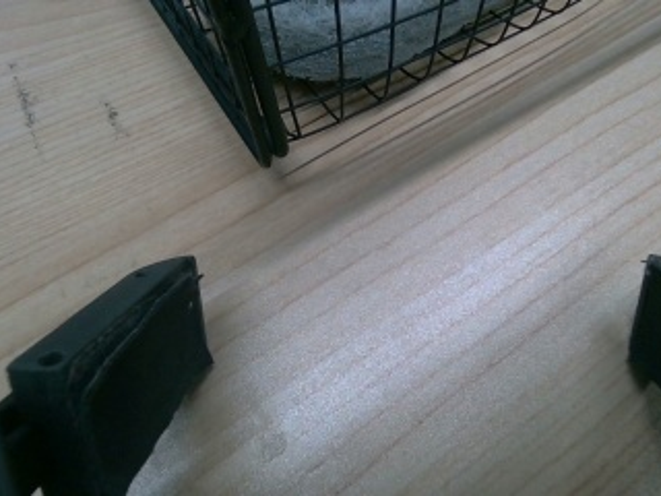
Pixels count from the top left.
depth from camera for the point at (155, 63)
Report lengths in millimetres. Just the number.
143

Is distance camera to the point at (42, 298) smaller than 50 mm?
no

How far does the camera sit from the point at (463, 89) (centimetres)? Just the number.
12.9

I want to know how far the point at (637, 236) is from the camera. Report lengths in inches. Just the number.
4.0

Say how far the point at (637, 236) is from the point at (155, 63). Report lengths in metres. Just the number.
0.145

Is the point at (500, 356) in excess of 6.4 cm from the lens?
yes

